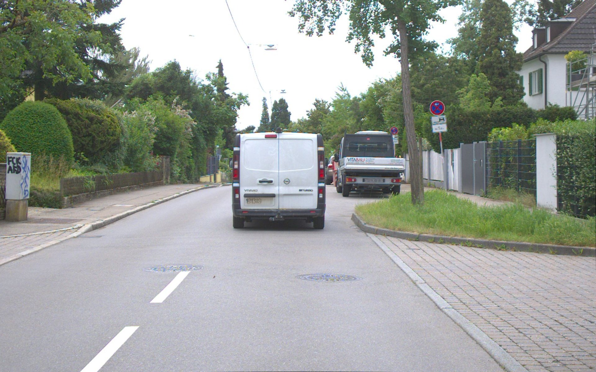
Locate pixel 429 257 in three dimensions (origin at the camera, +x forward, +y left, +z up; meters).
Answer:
(15.54, -1.95, -1.09)

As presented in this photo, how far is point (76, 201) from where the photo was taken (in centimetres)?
2857

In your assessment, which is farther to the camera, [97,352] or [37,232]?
[37,232]

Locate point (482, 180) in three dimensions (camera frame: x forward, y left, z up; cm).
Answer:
(3383, -592, 6)

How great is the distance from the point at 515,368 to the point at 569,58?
5137 cm

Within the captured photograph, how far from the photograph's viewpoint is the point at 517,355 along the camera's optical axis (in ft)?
26.5

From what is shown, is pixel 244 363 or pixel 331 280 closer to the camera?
pixel 244 363

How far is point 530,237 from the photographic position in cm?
1701

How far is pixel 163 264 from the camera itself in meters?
14.2

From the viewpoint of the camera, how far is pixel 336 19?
22.6 meters

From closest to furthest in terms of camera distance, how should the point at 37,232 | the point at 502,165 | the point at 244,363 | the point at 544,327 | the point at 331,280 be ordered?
the point at 244,363 → the point at 544,327 → the point at 331,280 → the point at 37,232 → the point at 502,165

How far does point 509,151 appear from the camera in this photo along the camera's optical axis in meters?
29.9

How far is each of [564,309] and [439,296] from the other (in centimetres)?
140

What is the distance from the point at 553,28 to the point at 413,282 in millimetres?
53286

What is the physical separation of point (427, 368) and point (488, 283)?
202 inches

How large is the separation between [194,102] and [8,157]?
1267 inches

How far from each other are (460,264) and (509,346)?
6299 millimetres

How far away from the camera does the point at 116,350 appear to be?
26.5ft

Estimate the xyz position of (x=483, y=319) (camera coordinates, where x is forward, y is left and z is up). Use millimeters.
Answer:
(9871, -1739, -1270)

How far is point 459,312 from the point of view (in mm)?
10265

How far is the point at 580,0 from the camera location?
69664 mm

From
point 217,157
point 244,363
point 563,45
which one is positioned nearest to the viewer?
point 244,363

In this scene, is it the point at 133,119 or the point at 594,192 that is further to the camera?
the point at 133,119
